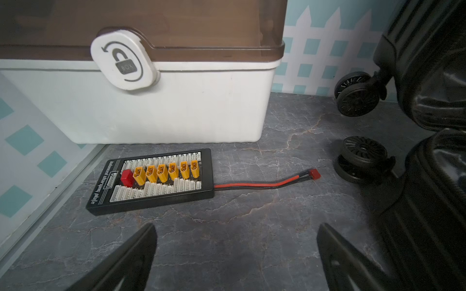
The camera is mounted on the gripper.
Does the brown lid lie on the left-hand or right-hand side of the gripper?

In this image, the brown lid sits on the gripper's left.

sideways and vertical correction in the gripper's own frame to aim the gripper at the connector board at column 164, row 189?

The alignment correction needed for the connector board at column 164, row 189 in the gripper's own frame is 8.4cm left and 4.8cm down.

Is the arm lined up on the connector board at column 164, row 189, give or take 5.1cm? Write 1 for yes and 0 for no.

0

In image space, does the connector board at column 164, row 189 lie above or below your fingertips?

The connector board at column 164, row 189 appears above the fingertips in the picture.

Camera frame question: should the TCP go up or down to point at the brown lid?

In my own camera frame, to point at the brown lid I have to go up.

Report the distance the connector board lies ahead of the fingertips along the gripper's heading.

The approach-axis offset between the TCP and the connector board is 8.8cm.

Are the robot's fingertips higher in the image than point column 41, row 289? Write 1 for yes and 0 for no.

1.

